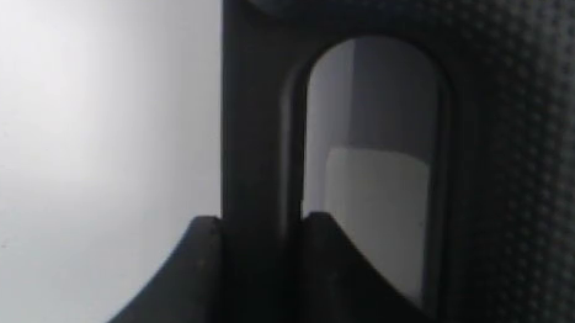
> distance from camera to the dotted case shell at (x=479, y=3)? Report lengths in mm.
81mm from the camera.
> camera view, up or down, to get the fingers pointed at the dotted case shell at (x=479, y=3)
Up, toward the dotted case shell at (x=479, y=3).
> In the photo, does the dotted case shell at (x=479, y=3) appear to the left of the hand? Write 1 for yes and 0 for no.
0
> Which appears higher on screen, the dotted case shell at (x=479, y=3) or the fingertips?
The dotted case shell at (x=479, y=3) is higher in the camera image.
